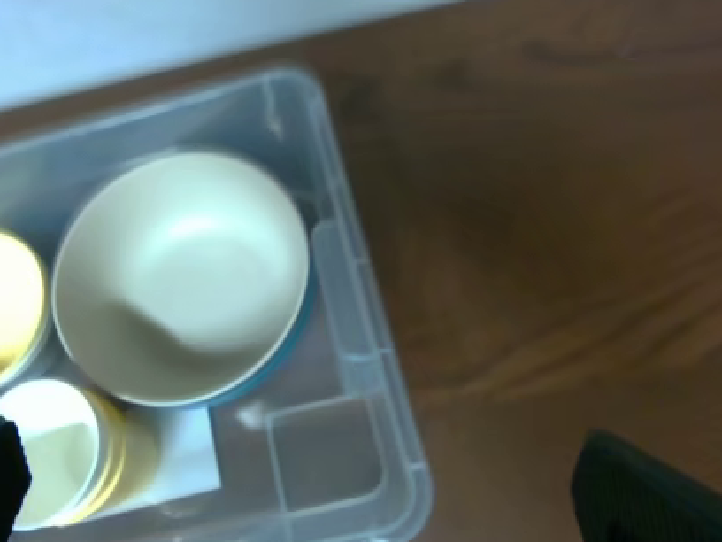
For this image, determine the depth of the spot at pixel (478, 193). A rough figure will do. Around 47 centimetres.
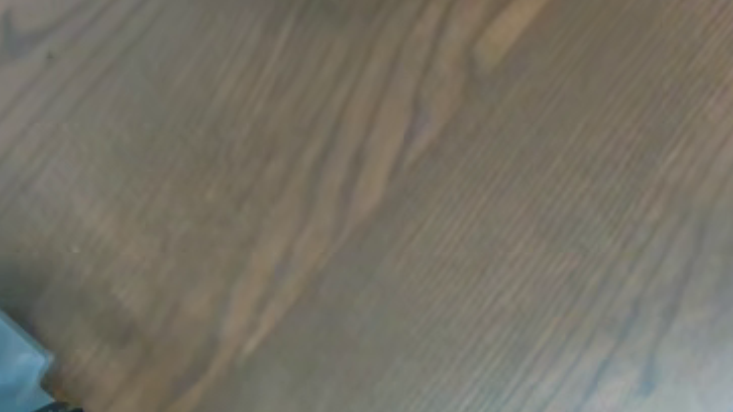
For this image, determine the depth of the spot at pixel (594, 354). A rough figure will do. Around 34 centimetres.
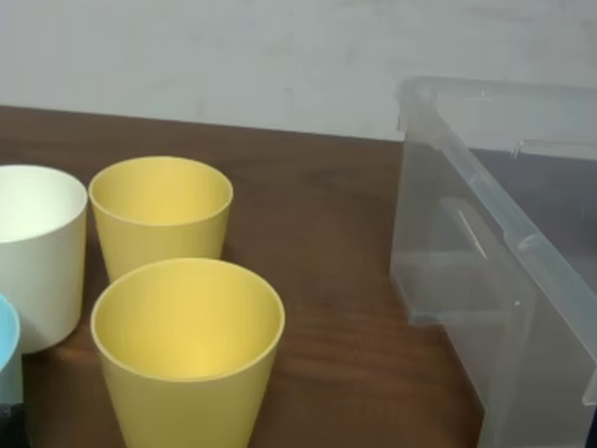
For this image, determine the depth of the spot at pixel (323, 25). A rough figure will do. Around 55 centimetres.
